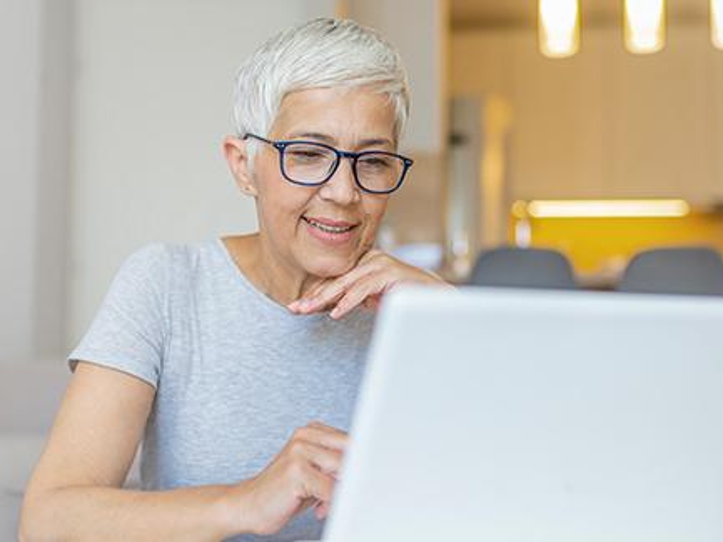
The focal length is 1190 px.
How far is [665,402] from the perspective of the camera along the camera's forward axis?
25.8 inches

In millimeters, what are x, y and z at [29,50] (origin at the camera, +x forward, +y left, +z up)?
(3610, 1018, 676)

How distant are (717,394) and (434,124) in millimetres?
3722

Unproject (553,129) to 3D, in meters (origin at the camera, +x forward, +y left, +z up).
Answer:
(7.18, -1.15, 0.85)

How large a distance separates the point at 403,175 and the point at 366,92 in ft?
0.31

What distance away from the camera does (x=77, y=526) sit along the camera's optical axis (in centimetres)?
104

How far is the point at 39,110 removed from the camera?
3789 millimetres

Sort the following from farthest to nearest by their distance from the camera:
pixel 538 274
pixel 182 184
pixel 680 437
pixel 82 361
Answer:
pixel 182 184 → pixel 538 274 → pixel 82 361 → pixel 680 437

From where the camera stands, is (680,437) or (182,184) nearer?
(680,437)

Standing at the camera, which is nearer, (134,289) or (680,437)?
(680,437)

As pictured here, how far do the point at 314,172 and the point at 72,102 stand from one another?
3.08m

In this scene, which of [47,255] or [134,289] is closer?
[134,289]

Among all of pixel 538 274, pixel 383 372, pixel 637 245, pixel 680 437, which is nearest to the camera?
pixel 383 372

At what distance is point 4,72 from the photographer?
10.7 ft

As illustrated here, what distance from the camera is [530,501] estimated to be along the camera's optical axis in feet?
2.16

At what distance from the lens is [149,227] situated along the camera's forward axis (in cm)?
403

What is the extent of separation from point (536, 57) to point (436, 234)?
2166 millimetres

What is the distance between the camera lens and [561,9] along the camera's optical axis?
3.88m

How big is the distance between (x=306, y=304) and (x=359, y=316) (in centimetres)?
30

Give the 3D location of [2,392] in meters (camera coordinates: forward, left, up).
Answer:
(2.93, 0.89, -0.30)

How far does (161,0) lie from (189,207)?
2.38ft

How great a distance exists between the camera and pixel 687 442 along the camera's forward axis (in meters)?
0.69

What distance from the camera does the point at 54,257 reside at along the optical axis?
13.0 ft
